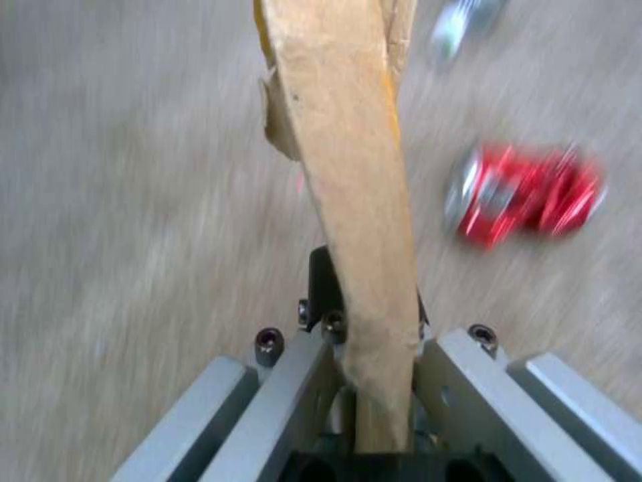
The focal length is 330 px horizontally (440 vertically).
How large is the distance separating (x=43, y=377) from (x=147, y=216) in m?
0.11

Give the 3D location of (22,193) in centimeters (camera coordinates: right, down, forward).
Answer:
(-25.2, -3.1, 27.5)

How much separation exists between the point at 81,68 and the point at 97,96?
0.04m

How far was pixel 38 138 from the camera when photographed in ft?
0.97

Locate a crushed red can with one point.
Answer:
(527, 198)

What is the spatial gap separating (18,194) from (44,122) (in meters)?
0.06

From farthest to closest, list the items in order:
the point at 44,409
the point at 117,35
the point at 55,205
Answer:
1. the point at 117,35
2. the point at 55,205
3. the point at 44,409

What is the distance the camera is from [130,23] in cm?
36.4

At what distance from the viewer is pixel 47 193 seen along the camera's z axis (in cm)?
27.5

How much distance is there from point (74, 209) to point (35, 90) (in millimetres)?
124

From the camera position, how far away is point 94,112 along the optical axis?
311 mm

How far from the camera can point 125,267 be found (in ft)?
0.83

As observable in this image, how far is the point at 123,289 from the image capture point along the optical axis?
0.804 feet

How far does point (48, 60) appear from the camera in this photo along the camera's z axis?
331mm

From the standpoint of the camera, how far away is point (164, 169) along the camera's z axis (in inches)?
11.52

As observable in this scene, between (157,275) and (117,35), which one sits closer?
(157,275)

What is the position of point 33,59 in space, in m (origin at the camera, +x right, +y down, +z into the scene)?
(-0.293, -0.140, 0.331)

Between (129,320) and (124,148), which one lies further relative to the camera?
(124,148)
